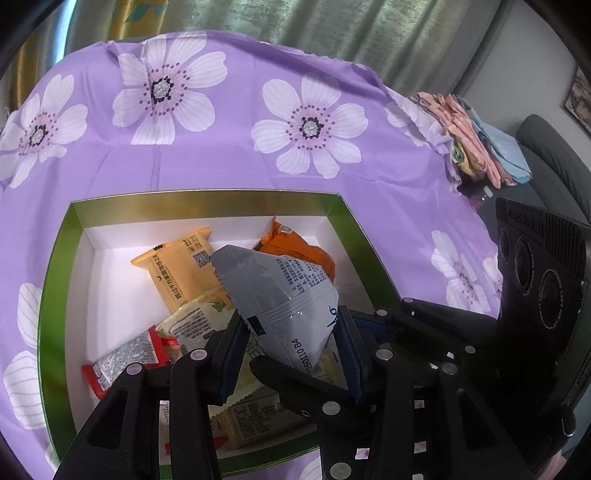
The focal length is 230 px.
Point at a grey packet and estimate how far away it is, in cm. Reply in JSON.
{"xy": [280, 291], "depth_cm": 9.5}
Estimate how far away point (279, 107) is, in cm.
36.3
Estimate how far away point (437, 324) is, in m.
0.114
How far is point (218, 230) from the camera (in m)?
0.217
